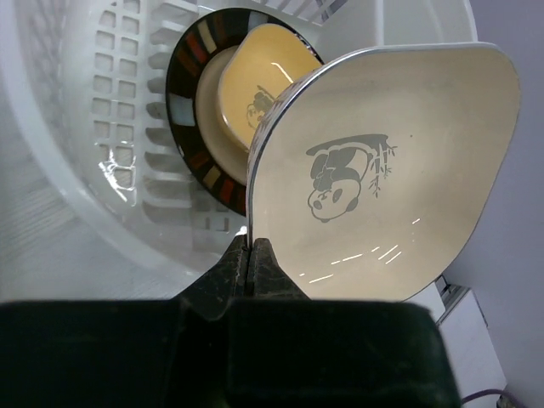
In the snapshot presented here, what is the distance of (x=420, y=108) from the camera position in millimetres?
173

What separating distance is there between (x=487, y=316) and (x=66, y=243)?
66.7cm

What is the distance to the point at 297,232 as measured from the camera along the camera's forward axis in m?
0.19

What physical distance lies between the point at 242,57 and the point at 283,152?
19.9 cm

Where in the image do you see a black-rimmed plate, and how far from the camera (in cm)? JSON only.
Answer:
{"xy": [191, 111], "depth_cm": 30.5}

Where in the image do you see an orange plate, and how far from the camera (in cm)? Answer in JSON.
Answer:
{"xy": [256, 76], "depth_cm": 33.6}

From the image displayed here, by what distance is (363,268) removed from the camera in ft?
0.69

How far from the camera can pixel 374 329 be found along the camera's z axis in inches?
1.29

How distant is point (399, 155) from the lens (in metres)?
0.19

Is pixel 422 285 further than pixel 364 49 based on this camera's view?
Yes

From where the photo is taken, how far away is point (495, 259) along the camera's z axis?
0.52m

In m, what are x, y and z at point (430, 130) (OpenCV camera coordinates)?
(0.091, -0.043, 0.184)

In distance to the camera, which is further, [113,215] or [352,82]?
[113,215]

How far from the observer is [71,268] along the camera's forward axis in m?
0.30

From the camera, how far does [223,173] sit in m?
0.32

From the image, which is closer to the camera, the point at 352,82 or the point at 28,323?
the point at 28,323

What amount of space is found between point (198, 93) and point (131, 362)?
308mm

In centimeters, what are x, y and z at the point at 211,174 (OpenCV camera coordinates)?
(-5.0, -3.0, 30.8)

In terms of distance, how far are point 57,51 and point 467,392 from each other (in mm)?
756
